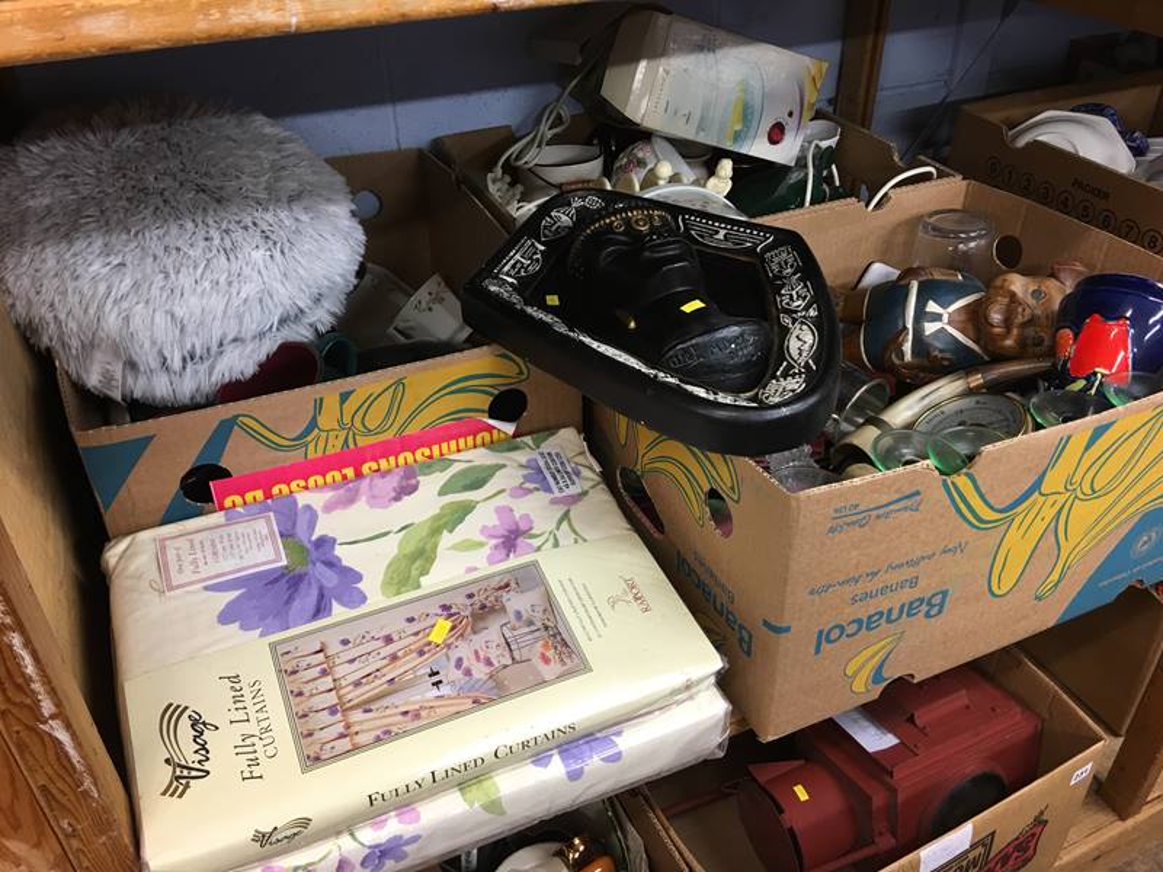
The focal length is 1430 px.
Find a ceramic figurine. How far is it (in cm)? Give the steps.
Position in the image: (954, 320)
Edges: (846, 337), (1082, 273)
Size in pixels = √((1082 - 846)² + (337 - 273)²) = 245 px
Actual size ≈ 19.0 cm
Depth = focal length · actual size / size in pixels = 1430 · 19.0 / 245 = 110.9 cm
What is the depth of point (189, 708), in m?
0.902
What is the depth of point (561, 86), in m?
1.361
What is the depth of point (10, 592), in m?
0.761
